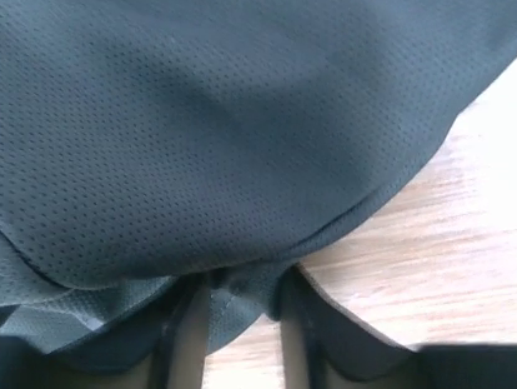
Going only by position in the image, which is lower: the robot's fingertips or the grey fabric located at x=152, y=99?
The robot's fingertips.
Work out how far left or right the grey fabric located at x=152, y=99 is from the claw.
0.7 in to the left.
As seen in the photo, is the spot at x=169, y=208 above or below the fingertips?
Above.
